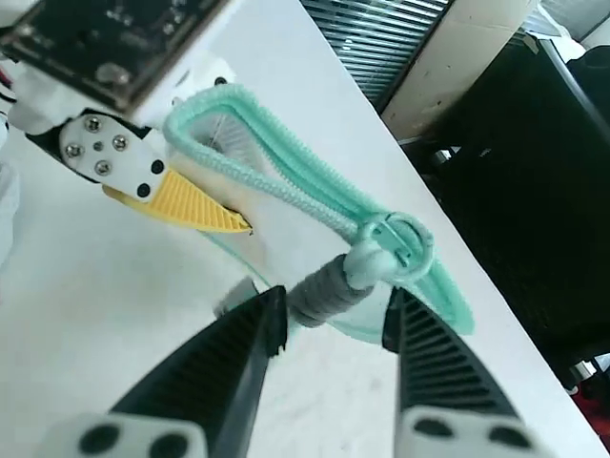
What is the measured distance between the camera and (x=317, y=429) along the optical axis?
1.089 ft

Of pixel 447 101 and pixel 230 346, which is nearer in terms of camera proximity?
pixel 230 346

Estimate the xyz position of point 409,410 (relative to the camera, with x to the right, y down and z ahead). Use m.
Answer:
(0.019, 0.036, 0.085)

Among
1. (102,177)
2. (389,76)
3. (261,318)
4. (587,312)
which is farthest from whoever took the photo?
(389,76)

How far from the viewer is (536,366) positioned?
19.44 inches

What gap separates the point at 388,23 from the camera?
1.051 meters

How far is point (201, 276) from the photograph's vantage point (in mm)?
349

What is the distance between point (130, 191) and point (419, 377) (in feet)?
0.477

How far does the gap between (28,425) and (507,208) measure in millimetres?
751

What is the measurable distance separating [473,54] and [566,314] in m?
0.801

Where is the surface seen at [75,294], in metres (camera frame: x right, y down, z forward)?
(-0.165, 0.045, 0.298)

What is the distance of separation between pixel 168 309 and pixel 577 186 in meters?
0.639

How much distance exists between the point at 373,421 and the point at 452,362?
28.9 centimetres

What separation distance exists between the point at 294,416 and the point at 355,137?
0.347m

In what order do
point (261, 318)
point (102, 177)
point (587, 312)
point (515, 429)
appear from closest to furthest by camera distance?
point (515, 429)
point (261, 318)
point (102, 177)
point (587, 312)

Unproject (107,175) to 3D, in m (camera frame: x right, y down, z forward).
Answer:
(-0.085, -0.022, 0.177)

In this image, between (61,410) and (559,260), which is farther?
(559,260)

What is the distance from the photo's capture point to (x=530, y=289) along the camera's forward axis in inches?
30.21

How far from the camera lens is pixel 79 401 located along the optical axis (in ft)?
0.880

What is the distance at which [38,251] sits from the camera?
30.2 cm

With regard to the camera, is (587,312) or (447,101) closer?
(587,312)

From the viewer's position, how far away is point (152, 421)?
76 millimetres

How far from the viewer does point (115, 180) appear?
0.591 ft
